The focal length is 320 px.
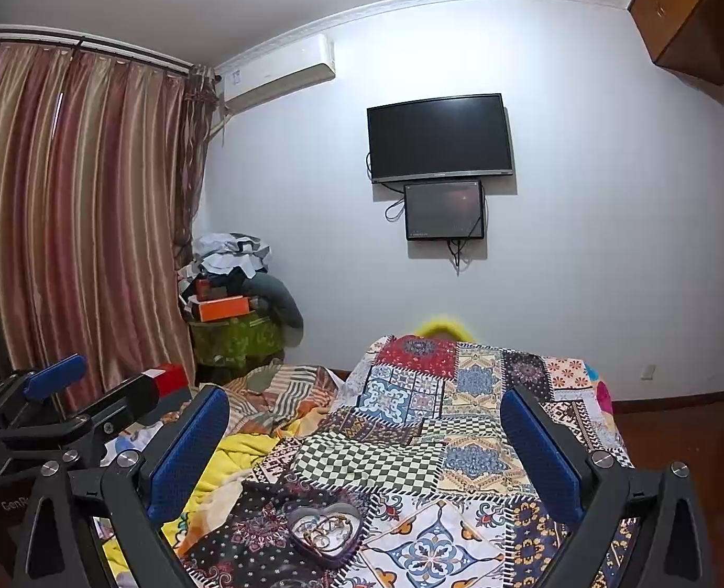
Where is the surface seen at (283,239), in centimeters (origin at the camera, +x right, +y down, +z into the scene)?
(-49.1, -34.0, 196.4)

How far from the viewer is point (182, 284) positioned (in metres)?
1.845

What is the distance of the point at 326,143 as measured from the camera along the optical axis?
176.2cm

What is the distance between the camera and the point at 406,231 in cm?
161.1

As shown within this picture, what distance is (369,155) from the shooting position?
63.86 inches

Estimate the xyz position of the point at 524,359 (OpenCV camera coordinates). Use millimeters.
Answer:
(504, 201, 901)

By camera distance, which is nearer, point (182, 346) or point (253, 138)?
point (182, 346)

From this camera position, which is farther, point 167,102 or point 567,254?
point 167,102

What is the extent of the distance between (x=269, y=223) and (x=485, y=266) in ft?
4.353

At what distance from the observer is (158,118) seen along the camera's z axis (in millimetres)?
1658

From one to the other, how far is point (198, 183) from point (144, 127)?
0.618m

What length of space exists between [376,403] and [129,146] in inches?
80.43

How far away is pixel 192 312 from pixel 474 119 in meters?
1.850

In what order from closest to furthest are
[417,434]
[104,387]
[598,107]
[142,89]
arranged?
[417,434] < [598,107] < [104,387] < [142,89]

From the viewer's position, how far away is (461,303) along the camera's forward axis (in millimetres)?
1633

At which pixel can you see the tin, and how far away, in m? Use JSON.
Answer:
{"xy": [327, 529], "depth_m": 0.347}

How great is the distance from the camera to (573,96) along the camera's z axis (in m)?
1.188

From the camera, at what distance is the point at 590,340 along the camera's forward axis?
1379 millimetres
